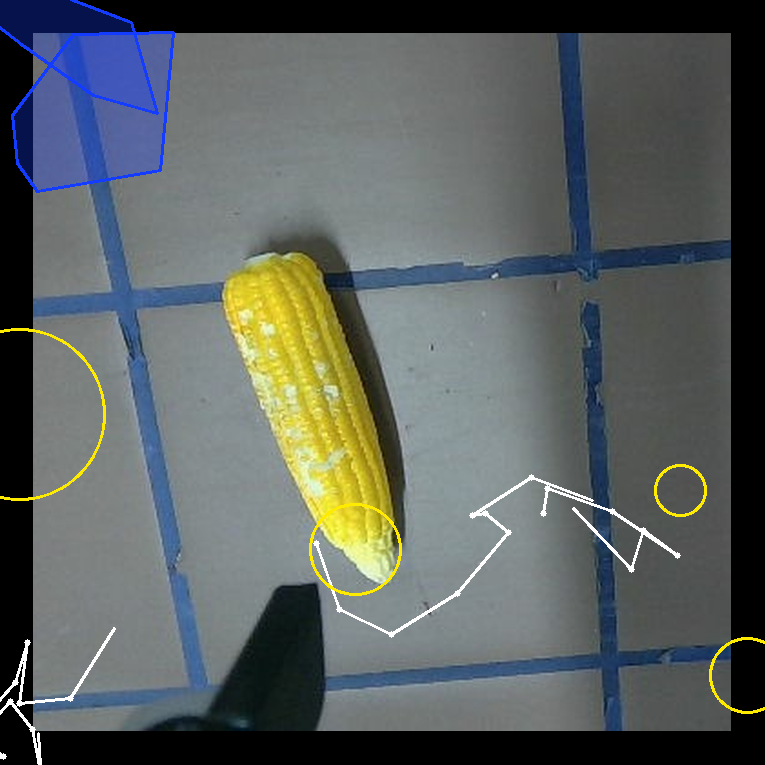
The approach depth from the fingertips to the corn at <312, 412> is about twenty-five centimetres.
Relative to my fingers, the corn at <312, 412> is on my left.
